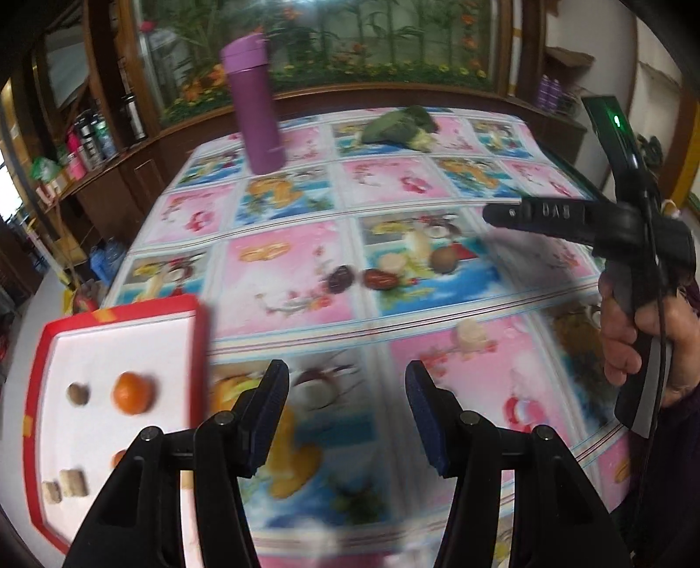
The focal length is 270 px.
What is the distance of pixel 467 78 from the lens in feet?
3.01

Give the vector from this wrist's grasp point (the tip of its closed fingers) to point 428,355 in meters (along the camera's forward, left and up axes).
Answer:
(0.057, -0.059, -0.009)

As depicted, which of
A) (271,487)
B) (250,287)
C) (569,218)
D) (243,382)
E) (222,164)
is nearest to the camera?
(569,218)

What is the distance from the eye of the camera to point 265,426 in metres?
0.08

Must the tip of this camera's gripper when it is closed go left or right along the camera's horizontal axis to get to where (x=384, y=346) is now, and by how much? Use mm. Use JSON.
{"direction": "right", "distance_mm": 28}

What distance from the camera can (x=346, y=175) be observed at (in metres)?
0.35

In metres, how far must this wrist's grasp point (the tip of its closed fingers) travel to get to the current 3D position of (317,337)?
0.08

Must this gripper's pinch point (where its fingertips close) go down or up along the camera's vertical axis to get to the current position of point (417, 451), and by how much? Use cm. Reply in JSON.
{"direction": "down", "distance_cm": 6.4}

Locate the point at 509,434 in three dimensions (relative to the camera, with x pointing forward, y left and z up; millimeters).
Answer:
(67, -52, -44)

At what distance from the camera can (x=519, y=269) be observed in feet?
0.76

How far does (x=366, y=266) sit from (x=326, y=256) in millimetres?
40

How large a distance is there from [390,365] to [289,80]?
1313 millimetres

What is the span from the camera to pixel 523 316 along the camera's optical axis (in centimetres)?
19.9

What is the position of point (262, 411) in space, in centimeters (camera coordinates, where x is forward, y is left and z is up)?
(8.3, 2.9, -3.9)

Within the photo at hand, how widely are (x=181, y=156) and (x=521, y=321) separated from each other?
58.30 inches

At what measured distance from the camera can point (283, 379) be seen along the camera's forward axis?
0.366 ft

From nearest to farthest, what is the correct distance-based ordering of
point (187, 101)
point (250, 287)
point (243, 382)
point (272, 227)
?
1. point (243, 382)
2. point (250, 287)
3. point (272, 227)
4. point (187, 101)

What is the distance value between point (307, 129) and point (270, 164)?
0.485 ft

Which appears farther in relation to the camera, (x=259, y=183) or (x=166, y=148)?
(x=166, y=148)

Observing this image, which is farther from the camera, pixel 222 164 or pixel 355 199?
pixel 222 164

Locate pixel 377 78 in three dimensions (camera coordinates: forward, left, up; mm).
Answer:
(941, -137, 1000)

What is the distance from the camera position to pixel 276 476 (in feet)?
0.46

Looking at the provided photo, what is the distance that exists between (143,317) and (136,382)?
3.11 inches

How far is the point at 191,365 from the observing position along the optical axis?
16.2 cm

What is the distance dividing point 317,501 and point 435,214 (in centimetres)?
29.2

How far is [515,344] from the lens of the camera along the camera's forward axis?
7.27 inches
